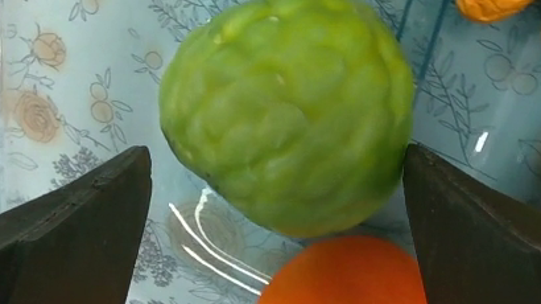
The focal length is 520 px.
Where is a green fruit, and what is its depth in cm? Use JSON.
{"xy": [285, 101], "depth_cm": 13.8}
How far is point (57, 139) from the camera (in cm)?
26.2
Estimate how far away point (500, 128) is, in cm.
18.7
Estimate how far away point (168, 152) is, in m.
0.241
